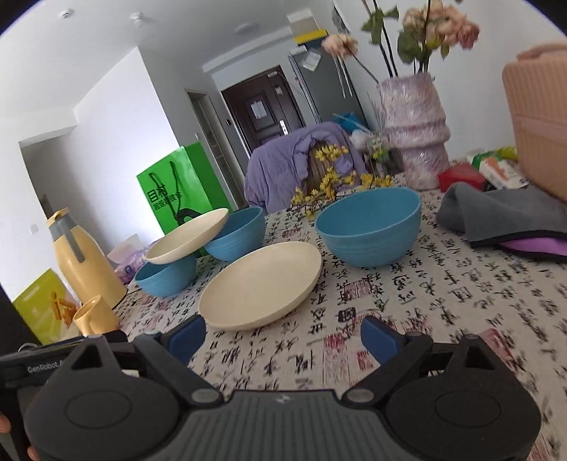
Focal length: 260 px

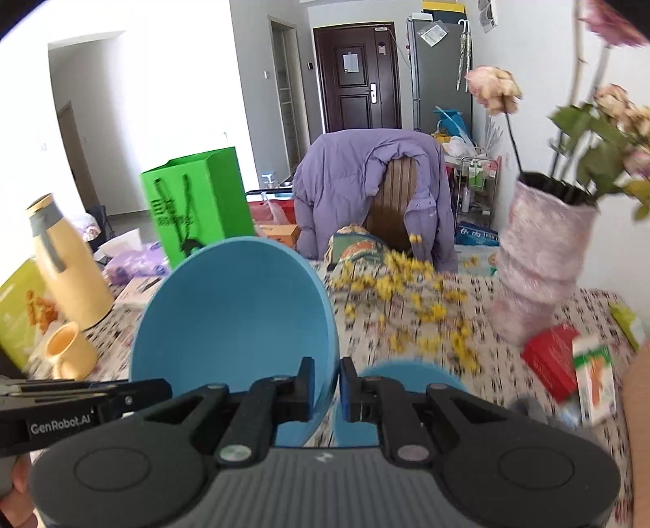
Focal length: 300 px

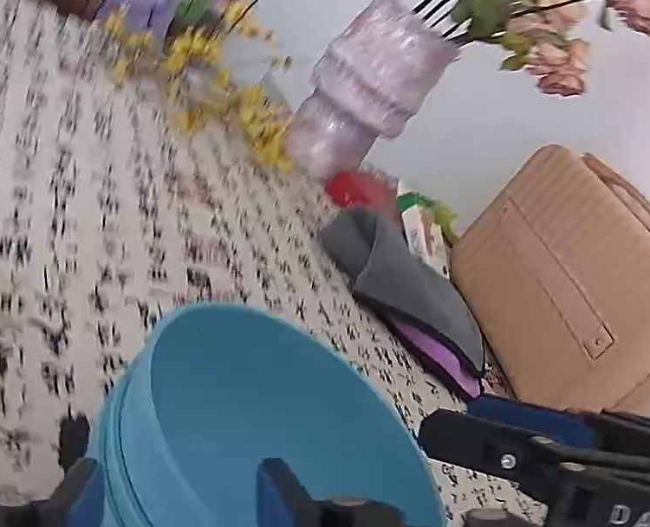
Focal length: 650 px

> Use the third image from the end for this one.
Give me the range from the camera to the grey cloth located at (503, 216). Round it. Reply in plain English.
Close to 9 in.
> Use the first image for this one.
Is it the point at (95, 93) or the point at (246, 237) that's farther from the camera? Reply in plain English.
The point at (95, 93), it's more distant.
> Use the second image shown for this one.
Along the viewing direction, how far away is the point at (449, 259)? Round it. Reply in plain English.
43 in, roughly.
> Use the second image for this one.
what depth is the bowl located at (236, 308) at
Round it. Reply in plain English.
About 7 in.
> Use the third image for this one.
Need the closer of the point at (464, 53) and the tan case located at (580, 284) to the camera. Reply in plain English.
The tan case located at (580, 284) is closer to the camera.
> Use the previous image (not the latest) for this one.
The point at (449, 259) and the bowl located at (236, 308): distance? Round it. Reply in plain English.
approx 41 in
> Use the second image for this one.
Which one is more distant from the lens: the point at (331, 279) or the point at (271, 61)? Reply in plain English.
The point at (271, 61) is the more distant one.
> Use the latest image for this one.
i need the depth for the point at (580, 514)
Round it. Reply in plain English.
Looks like 7 in.
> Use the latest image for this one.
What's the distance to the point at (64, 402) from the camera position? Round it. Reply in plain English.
About 12 in from the camera.
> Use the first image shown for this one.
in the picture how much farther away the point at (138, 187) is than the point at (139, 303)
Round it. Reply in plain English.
The point at (138, 187) is 88 in farther back.
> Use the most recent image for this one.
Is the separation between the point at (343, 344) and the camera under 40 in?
Yes
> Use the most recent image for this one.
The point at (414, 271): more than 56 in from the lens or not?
No
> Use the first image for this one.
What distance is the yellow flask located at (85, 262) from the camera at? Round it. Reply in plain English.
Close to 21 in.
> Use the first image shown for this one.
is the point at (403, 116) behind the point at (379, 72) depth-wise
No
